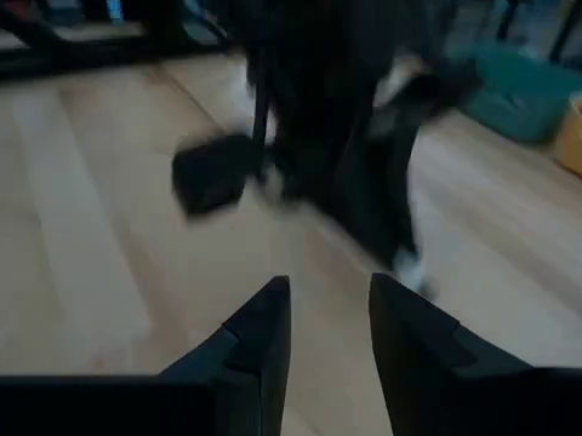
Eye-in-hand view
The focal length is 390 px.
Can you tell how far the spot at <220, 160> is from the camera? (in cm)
Around 17.5 cm

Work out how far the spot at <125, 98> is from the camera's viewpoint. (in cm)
Around 45.1 cm

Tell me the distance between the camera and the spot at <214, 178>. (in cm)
Around 17.3 cm

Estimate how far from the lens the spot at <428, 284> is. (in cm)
Around 27.7 cm

